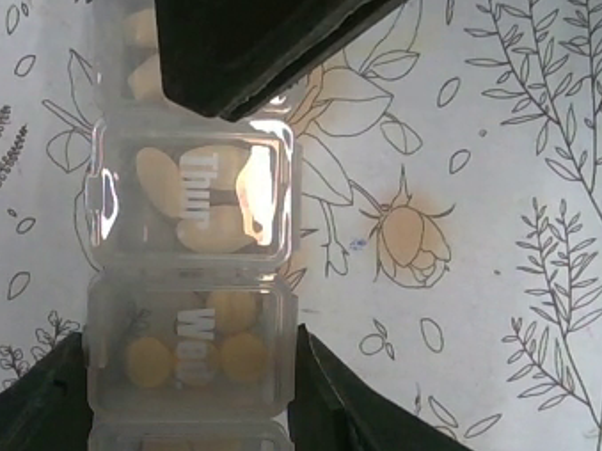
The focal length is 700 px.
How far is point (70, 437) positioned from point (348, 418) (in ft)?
0.154

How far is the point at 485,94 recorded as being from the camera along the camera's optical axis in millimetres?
165

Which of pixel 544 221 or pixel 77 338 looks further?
pixel 544 221

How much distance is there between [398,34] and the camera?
6.34 inches

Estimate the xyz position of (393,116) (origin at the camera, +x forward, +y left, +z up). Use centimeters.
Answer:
(16.1, -2.0, 2.4)

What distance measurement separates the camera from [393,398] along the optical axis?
0.161 metres

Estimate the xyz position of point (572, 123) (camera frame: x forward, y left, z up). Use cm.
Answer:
(16.9, -6.1, 2.3)

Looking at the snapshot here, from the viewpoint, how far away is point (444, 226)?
0.535 feet

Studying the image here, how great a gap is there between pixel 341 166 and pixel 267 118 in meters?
0.026

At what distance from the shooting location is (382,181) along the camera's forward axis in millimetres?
160

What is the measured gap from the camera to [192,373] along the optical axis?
0.427 feet

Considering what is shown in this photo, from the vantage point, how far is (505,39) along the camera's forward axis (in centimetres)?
16.6

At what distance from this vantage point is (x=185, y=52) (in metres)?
0.113

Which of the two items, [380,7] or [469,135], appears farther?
[469,135]

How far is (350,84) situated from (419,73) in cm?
1.6

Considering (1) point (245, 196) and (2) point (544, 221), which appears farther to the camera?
(2) point (544, 221)

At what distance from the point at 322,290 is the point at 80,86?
69mm

